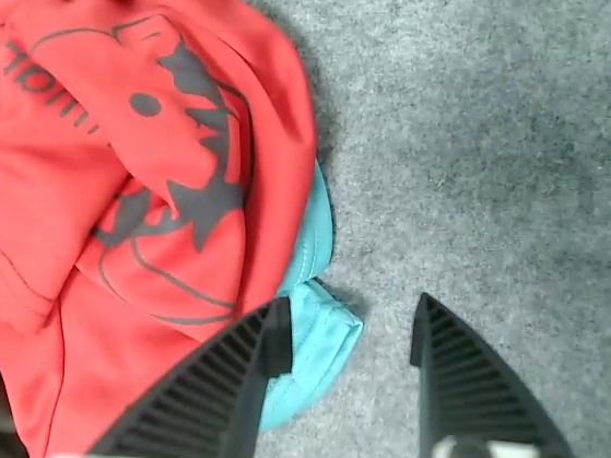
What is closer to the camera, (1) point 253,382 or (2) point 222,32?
(1) point 253,382

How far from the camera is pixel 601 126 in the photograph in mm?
225

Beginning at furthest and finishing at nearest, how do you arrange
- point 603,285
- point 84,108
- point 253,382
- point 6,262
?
point 603,285 → point 6,262 → point 84,108 → point 253,382

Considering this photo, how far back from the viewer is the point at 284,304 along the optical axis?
12.7 cm

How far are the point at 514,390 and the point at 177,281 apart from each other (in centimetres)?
13.4

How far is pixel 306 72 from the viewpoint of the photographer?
240 mm

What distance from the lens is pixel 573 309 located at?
0.755 feet

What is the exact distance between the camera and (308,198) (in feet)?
0.761

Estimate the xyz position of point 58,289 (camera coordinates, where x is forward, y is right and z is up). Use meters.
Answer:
(0.198, -0.097, -0.024)

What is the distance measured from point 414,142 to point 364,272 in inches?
2.66

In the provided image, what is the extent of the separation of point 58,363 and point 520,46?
0.814 ft

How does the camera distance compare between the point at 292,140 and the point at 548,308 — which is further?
the point at 548,308

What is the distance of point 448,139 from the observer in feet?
0.767

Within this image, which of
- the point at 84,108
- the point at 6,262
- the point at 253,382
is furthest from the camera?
the point at 6,262

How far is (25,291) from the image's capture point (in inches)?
7.63

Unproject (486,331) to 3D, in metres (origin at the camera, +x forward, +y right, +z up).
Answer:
(0.236, 0.087, -0.049)

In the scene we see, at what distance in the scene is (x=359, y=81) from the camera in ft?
0.781

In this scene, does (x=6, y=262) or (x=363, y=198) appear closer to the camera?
(x=6, y=262)

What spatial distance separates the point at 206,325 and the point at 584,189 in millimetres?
181

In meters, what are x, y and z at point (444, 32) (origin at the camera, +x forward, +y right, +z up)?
(0.232, 0.066, 0.093)

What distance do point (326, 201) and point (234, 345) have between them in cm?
13.4

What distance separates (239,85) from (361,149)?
0.066 meters

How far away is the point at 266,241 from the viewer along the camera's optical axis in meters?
0.203
